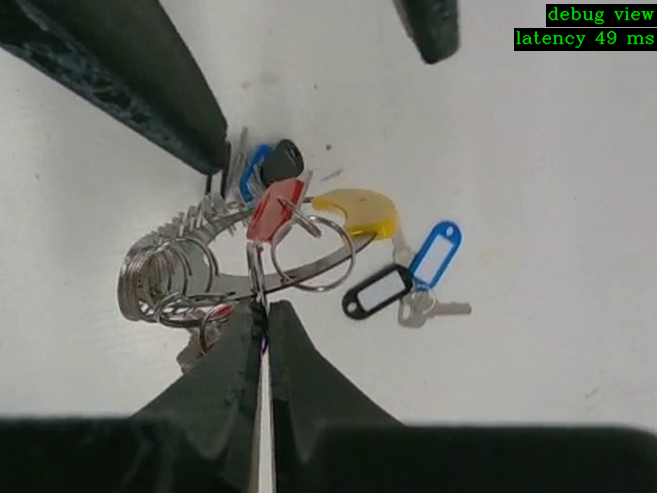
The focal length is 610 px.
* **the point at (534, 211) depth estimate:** 41.4 centimetres
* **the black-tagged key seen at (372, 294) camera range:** 38.4 centimetres
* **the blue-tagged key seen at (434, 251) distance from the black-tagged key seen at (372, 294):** 4.9 centimetres
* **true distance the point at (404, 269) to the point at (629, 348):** 20.0 centimetres
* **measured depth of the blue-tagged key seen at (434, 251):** 39.4 centimetres
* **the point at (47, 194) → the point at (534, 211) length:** 30.3 centimetres
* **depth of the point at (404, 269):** 38.9 centimetres
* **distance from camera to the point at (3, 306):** 31.7 centimetres
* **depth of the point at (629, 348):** 46.8 centimetres
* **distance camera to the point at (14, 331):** 32.2 centimetres
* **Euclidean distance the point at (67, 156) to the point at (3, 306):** 9.0 centimetres
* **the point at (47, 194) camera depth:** 31.2 centimetres
